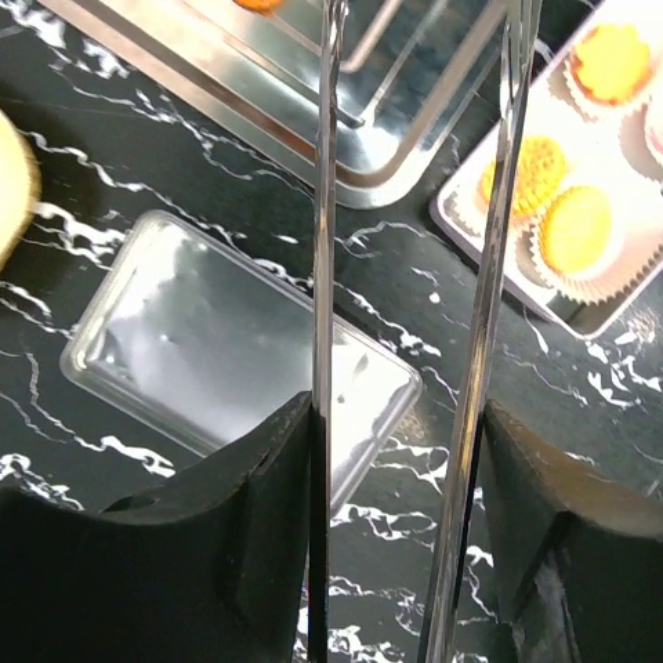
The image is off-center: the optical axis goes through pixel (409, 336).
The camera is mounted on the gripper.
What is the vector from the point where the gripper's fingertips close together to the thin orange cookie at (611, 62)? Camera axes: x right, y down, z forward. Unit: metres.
[0.113, -0.170, 0.145]
